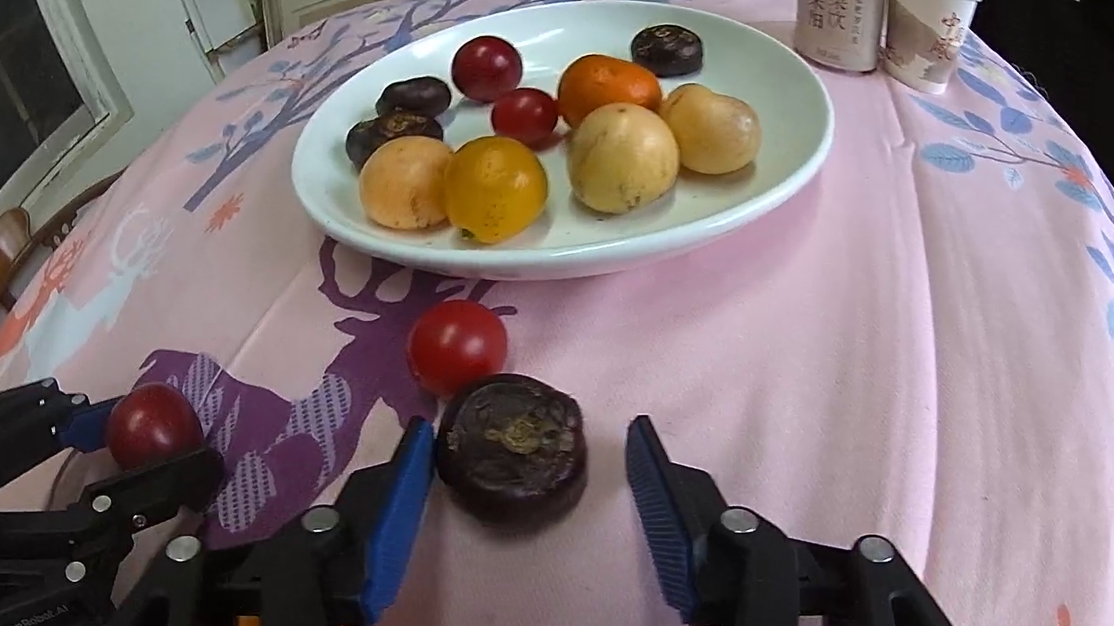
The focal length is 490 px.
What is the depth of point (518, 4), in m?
0.394
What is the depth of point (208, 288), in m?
0.210
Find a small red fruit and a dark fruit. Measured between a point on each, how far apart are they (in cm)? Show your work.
Small red fruit: pixel (156, 423), depth ≈ 12.7 cm
Dark fruit: pixel (510, 434), depth ≈ 11.5 cm
Difference across the image ≈ 12.5 cm
Depth difference = 12.7 - 11.5 = 1.2 cm
Total distance = √(difference across the image² + depth difference²) = √(12.5² + 1.2²) = 12.6 cm
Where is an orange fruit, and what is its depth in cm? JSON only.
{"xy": [597, 79], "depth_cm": 18.3}
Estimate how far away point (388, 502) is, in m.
0.084
